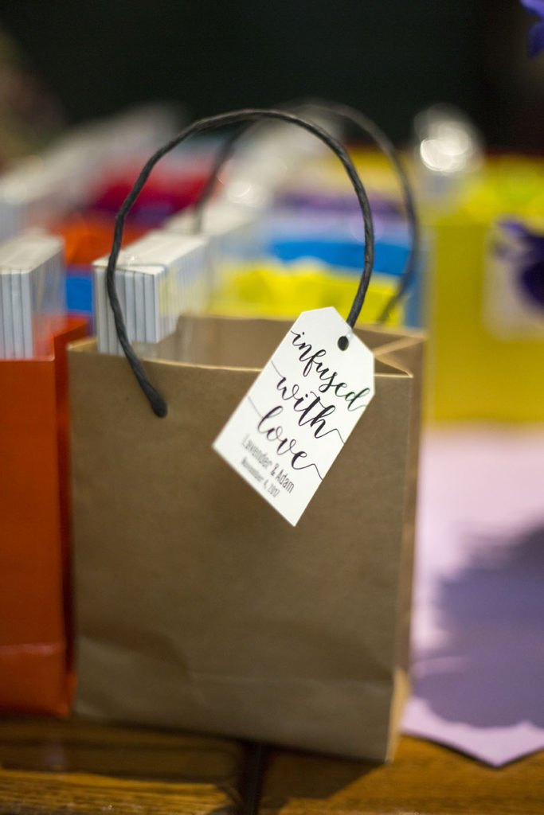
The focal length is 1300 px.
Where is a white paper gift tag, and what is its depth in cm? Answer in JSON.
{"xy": [300, 411], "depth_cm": 42.3}
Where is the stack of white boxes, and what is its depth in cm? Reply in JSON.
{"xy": [154, 286], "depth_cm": 44.3}
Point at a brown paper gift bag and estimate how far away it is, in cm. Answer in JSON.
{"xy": [232, 557], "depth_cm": 45.0}
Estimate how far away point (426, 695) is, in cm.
49.0
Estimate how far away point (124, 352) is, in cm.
44.1
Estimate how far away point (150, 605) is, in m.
0.463
